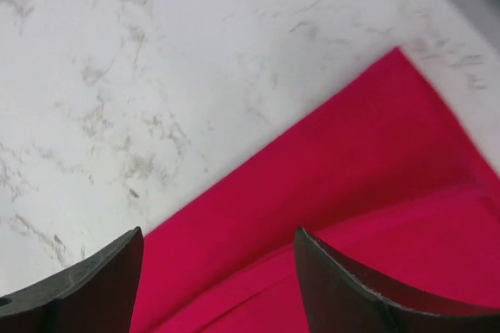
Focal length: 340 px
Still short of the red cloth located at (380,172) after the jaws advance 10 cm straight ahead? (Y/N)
N
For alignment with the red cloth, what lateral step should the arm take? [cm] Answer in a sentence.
Measured left/right from the fingertips, the red cloth sits 11.1 cm right.
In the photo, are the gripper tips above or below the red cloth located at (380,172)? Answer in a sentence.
The gripper tips appear below the red cloth located at (380,172) in the photo.
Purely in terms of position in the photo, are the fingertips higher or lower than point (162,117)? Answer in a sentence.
The fingertips are lower in the photo.
